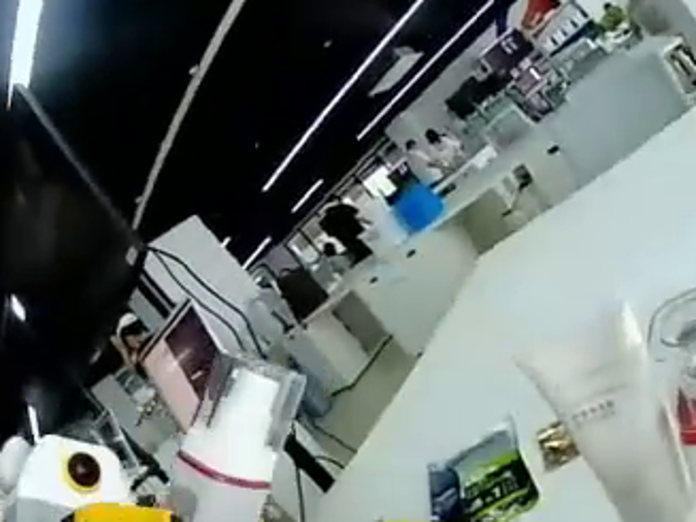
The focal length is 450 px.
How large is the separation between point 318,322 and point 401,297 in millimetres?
953

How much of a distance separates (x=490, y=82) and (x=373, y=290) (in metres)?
3.017

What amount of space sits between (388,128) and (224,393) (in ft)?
19.362

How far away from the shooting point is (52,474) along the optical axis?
0.186 meters

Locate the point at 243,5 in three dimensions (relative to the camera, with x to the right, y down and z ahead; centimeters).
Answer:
(-59.3, -174.9, 261.9)

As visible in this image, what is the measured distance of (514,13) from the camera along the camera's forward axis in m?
4.614

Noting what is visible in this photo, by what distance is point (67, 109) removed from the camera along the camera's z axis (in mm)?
2186

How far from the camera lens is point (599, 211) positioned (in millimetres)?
787

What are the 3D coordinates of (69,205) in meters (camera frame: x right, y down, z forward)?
(-0.382, -0.091, 0.538)

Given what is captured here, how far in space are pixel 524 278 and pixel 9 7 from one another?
215.0cm

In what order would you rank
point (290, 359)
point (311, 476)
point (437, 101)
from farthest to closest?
point (437, 101) → point (290, 359) → point (311, 476)

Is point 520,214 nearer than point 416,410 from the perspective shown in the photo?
No

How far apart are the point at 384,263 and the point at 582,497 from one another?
2.741 meters

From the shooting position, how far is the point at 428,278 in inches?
112.23

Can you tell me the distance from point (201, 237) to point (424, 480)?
172.50 inches

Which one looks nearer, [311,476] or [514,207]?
[311,476]

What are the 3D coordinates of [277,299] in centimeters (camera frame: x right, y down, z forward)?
(-59.9, 32.6, 379.1)

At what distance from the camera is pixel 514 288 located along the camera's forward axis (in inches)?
32.26

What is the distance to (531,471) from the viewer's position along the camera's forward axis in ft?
1.177

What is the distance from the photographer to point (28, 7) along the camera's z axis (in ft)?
3.929

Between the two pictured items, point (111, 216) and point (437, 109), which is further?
point (437, 109)

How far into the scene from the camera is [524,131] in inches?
119.93

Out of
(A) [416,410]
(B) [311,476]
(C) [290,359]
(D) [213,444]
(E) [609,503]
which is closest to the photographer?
(D) [213,444]
